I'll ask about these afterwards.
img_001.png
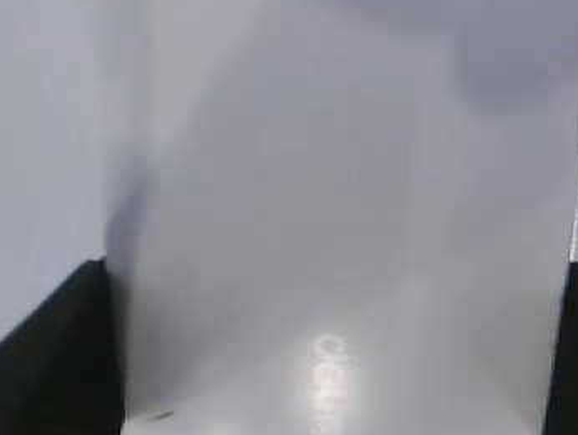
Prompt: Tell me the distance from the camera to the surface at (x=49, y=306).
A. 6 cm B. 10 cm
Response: B.

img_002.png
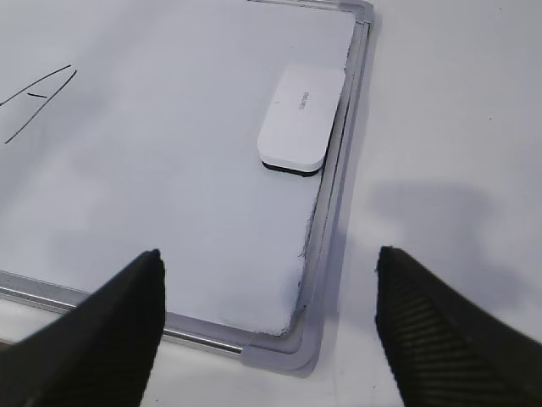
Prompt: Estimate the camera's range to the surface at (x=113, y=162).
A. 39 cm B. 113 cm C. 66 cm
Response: A.

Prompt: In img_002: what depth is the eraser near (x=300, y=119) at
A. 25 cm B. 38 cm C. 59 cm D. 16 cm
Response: B.

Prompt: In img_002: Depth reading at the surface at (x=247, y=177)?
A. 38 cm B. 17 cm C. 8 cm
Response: A.

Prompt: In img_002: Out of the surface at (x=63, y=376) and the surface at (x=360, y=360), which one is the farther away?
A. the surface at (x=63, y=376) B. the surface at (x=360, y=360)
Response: B.

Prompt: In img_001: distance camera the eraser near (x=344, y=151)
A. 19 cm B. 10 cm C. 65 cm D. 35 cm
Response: B.

